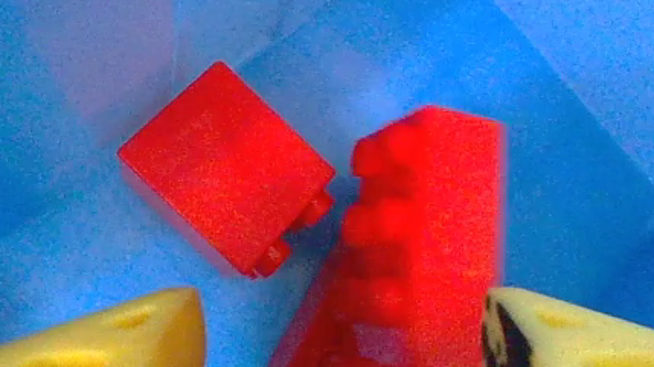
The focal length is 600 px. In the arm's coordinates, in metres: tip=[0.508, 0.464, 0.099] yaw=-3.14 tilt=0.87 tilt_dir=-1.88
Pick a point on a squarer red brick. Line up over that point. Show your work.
Squarer red brick: pixel (227, 165)
Where the gripper would land: (248, 318)
Offset right in the picture ≈ -0.013 m
Offset up in the picture ≈ 0.033 m
Picture right, in the arm's axes = (cos(yaw), sin(yaw)) = (cos(-3.14), sin(-3.14)) = (-1.000, -0.002)
Picture up, in the arm's axes = (-sin(yaw), cos(yaw)) = (0.002, -1.000)
Move = offset right × picture right + offset up × picture up = -0.013 × (-1.000, -0.002) + 0.033 × (0.002, -1.000) = (0.013, -0.033) m
Goal = tip + move = (0.508, 0.464) + (0.013, -0.033) = (0.521, 0.431) m
Distance to move = √(0.013² + (-0.033)²) = 0.035 m
Lined up to begin with (within 0.02 m)? 0.035 ≥ 0.02, so no
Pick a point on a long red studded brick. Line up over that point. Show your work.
Long red studded brick: pixel (410, 291)
Where the gripper would land: (248, 318)
Offset right in the picture ≈ 0.019 m
Offset up in the picture ≈ 0.005 m
Picture right, in the arm's axes = (cos(yaw), sin(yaw)) = (cos(-3.14), sin(-3.14)) = (-1.000, -0.002)
Picture up, in the arm's axes = (-sin(yaw), cos(yaw)) = (0.002, -1.000)
Move = offset right × picture right + offset up × picture up = 0.019 × (-1.000, -0.002) + 0.005 × (0.002, -1.000) = (-0.019, -0.005) m
Goal = tip + move = (0.508, 0.464) + (-0.019, -0.005) = (0.489, 0.459) m
Distance to move = √((-0.019)² + (-0.005)²) = 0.01965 m
Lined up to begin with (within 0.02 m)? 0.01965 < 0.02, so yes
